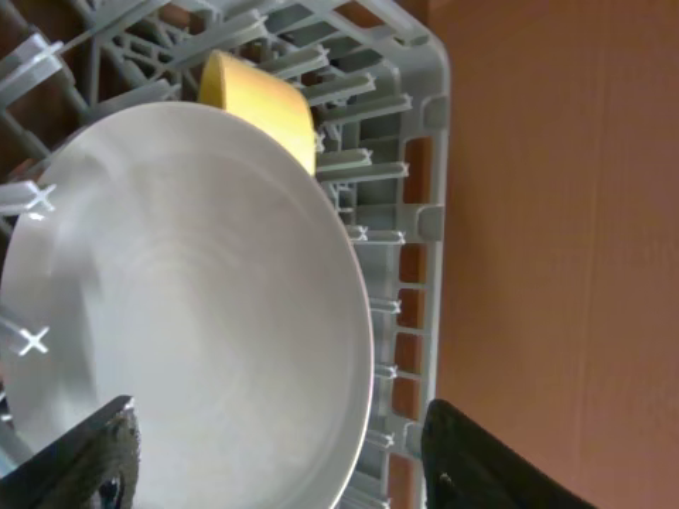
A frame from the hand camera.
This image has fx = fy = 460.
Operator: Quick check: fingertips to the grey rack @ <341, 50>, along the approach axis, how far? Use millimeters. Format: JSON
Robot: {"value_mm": 340}
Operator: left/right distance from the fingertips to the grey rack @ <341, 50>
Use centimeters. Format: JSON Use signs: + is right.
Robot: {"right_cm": 5.4}
